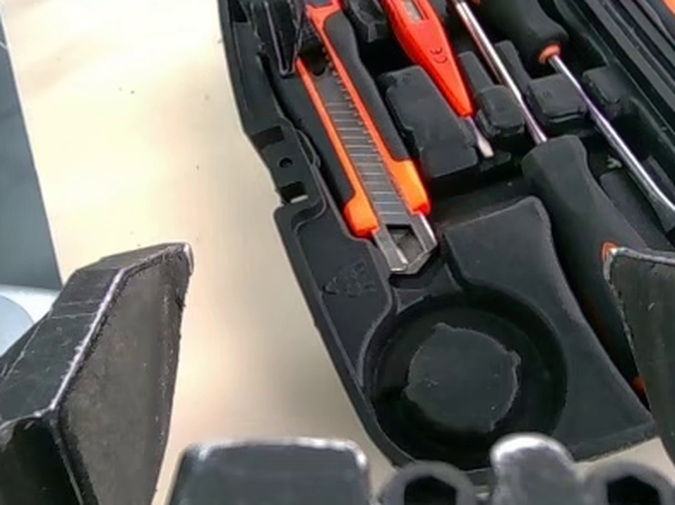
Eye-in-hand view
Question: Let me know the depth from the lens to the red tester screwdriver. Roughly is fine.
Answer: Its depth is about 28 cm.

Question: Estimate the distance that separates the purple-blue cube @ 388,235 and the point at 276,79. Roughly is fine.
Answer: I can't find the purple-blue cube in this picture.

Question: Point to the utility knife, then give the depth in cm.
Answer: 355,139, 25 cm

